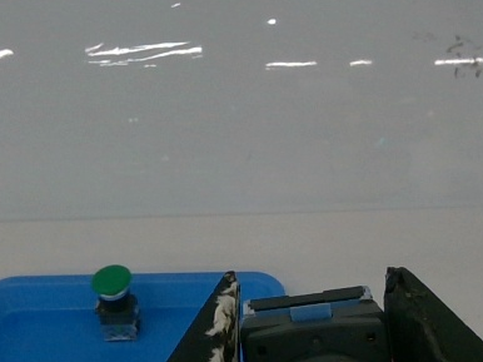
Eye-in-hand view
| width (the green button seen at (x=111, y=281)) | 3.6 cm |
| the green button seen at (x=111, y=281) depth | 48.4 cm |
